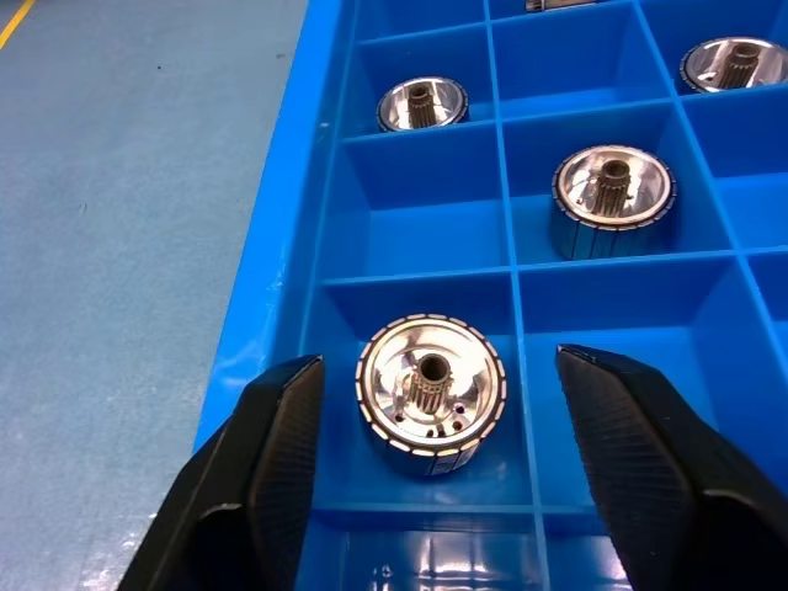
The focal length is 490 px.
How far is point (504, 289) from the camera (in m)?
0.14
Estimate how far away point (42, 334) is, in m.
0.20
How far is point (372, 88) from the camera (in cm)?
21.3
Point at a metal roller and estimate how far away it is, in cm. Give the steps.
Position in the image: (431, 376)
Opposite edges: (430, 314), (430, 474)
Apparent size = 474 - 314 = 160 px
True size ≈ 4.4 cm
Distance from the camera = focal length · true size / apparent size = 490 · 4.4 / 160 = 13.5 cm
